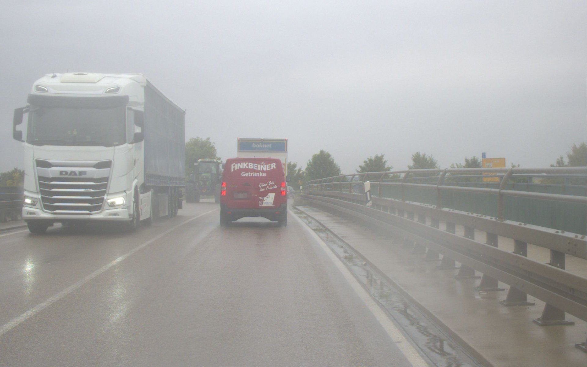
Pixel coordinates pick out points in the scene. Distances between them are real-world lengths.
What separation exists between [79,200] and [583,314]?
60.3ft

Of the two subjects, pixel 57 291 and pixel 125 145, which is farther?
pixel 125 145

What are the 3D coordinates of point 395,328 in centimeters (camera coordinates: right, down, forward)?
(96, 137, 974)

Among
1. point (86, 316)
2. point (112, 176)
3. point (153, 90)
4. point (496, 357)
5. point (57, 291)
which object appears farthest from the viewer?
point (153, 90)

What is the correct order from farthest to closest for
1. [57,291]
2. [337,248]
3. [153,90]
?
[153,90] > [337,248] > [57,291]

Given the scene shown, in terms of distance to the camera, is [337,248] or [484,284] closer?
[484,284]

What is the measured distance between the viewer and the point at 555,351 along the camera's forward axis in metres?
8.03

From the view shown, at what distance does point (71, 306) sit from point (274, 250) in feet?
55.1

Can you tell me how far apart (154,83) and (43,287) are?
14.4m

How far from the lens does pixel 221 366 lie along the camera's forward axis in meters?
7.83

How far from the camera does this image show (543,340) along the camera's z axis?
8.54 meters

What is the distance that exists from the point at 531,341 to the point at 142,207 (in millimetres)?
17703

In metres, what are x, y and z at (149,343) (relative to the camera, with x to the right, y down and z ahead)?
(-1.20, 1.37, 8.83)

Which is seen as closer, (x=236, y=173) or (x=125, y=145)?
(x=125, y=145)

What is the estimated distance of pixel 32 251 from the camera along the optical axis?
60.9 ft

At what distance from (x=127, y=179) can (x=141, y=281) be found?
11233mm

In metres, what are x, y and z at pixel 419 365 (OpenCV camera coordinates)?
(0.98, 1.41, 8.01)

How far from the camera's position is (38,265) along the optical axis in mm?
15936

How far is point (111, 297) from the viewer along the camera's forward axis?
1188cm

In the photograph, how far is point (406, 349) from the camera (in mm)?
8525

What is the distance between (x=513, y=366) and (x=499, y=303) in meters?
3.31

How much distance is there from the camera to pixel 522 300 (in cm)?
1054

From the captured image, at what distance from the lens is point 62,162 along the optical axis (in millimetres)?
24597
